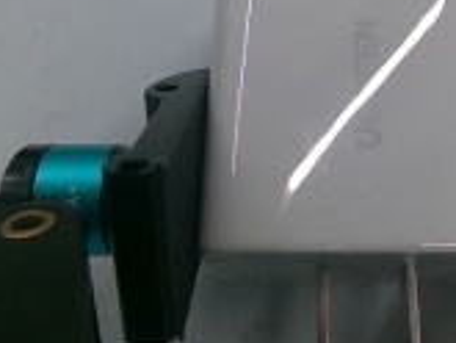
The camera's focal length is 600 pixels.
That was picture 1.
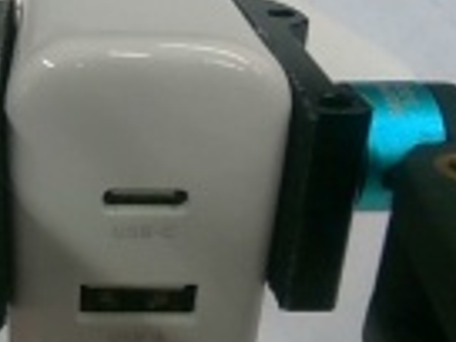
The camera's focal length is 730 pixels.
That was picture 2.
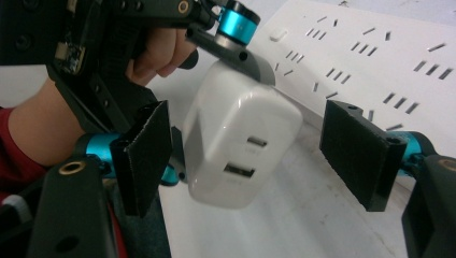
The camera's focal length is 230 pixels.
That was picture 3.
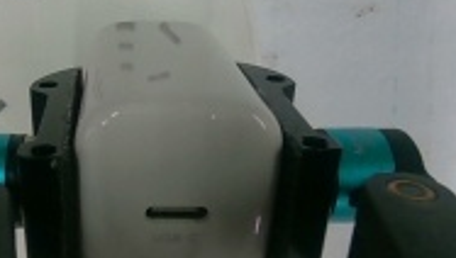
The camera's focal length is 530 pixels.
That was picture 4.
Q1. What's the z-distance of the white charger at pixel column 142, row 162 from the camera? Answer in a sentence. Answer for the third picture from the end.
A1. That's 8.7 cm.

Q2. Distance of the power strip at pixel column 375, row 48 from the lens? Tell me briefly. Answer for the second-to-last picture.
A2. 15.2 cm or so.

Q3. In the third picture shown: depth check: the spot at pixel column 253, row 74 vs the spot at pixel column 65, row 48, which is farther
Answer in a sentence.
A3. The spot at pixel column 65, row 48, it's more distant.

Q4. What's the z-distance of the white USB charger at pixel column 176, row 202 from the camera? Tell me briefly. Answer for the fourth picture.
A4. 8.7 cm, roughly.

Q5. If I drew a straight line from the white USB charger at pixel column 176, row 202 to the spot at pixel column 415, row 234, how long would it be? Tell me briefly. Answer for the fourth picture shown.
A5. Somewhere around 3.5 cm.

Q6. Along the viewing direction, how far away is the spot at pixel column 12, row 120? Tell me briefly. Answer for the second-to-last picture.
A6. 29.1 cm or so.

